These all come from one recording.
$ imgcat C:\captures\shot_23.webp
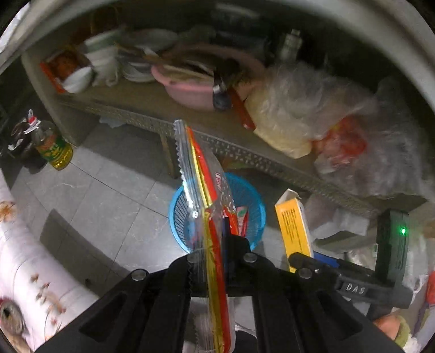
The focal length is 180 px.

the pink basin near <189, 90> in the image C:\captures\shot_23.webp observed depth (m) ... 0.311
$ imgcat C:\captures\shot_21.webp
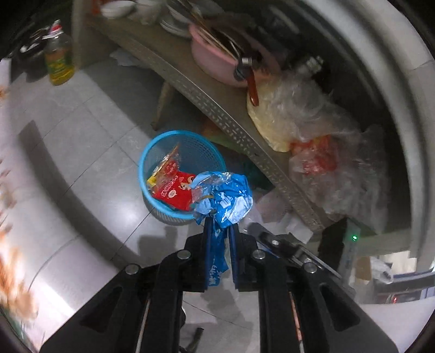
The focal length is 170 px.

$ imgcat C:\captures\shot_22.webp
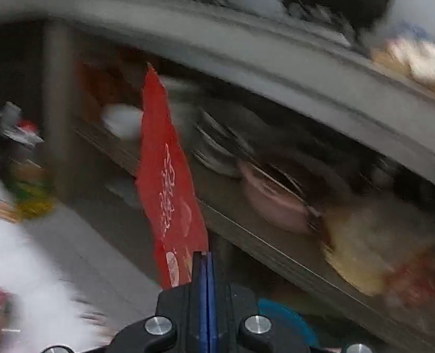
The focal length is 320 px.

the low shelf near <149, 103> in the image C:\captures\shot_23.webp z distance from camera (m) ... 0.407
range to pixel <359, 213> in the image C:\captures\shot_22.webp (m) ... 0.608
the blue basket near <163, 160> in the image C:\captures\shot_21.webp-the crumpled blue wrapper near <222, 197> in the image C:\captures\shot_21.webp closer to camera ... crumpled blue wrapper
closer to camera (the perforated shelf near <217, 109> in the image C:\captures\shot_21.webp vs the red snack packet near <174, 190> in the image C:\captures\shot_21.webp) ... perforated shelf
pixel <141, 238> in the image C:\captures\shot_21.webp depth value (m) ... 0.531
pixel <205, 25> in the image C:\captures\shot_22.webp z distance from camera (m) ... 0.491
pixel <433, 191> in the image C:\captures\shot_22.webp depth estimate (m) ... 0.677
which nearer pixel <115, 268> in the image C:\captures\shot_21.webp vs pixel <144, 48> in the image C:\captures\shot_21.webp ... pixel <144, 48> in the image C:\captures\shot_21.webp
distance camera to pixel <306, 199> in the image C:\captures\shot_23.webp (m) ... 0.621
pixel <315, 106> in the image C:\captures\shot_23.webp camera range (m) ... 0.286
